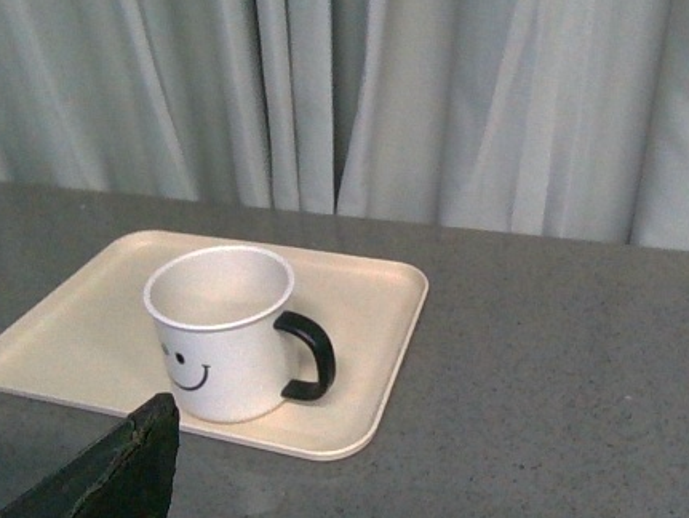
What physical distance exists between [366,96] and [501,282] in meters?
0.212

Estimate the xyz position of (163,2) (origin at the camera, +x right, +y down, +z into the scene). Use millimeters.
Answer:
(-175, -250, 638)

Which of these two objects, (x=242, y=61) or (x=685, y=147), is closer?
(x=685, y=147)

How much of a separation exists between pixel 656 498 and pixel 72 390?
0.397m

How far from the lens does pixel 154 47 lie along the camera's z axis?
650 mm

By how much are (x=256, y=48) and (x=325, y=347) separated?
34.1 centimetres

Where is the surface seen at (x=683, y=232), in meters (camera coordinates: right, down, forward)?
(0.316, -0.025, 0.571)

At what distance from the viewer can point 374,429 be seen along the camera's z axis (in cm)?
40.9

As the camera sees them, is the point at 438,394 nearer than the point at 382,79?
Yes

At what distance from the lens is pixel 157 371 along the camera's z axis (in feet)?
1.578

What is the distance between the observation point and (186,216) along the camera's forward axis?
2.333 feet

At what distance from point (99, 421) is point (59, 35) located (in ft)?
1.442

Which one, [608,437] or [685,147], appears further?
[685,147]

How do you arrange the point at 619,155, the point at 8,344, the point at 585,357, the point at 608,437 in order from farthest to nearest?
1. the point at 619,155
2. the point at 8,344
3. the point at 585,357
4. the point at 608,437

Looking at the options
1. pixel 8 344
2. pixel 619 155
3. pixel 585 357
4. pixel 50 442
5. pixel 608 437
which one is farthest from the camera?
pixel 619 155

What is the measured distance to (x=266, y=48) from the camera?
0.606 metres

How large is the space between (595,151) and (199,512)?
0.458 meters

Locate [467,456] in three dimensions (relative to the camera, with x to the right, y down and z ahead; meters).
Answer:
(0.077, 0.124, 0.393)

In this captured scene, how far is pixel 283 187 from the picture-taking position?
0.696 meters

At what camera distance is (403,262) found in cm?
57.7

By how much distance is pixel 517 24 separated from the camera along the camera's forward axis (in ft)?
1.642

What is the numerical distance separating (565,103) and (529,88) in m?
0.042

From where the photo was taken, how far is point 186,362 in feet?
1.344
